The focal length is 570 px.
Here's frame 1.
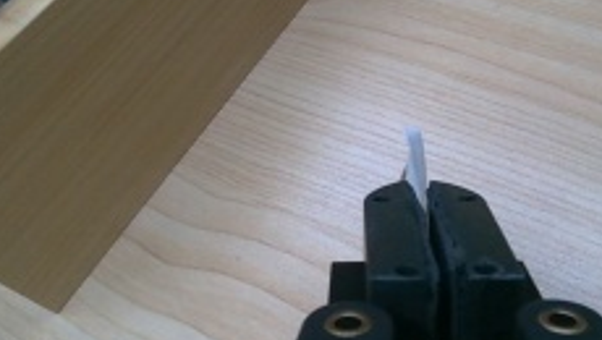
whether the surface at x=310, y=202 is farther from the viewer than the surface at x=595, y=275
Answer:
yes
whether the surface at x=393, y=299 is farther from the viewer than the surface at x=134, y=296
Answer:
no
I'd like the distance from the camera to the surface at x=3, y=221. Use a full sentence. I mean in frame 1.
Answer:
The surface at x=3, y=221 lies at roughly 163 mm from the camera.
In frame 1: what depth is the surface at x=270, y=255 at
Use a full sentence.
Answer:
The range from the camera to the surface at x=270, y=255 is 182 mm.
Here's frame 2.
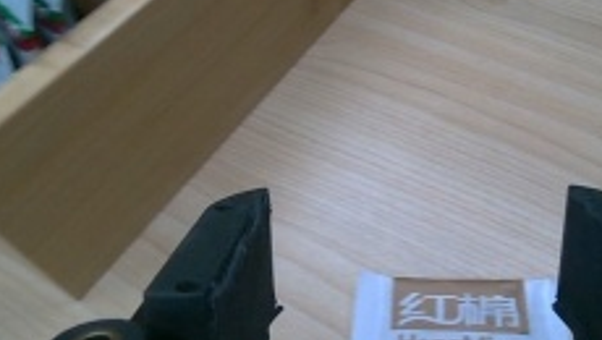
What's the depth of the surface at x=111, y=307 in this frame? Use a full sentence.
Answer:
The surface at x=111, y=307 has a depth from the camera of 208 mm.
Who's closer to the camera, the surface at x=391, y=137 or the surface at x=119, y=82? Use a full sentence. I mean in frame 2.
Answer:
Between the surface at x=391, y=137 and the surface at x=119, y=82, the one that comes first in depth is the surface at x=119, y=82.
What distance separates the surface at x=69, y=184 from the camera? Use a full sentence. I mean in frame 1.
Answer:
From where the picture was taken, the surface at x=69, y=184 is about 177 mm away.
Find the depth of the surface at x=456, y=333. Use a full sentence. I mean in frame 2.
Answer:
The distance between the lens and the surface at x=456, y=333 is 179 mm.
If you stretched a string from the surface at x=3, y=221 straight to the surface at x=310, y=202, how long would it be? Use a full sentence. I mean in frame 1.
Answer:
The surface at x=3, y=221 and the surface at x=310, y=202 are 87 mm apart.
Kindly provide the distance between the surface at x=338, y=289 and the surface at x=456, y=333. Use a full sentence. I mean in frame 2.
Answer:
The vector from the surface at x=338, y=289 to the surface at x=456, y=333 has a length of 43 mm.
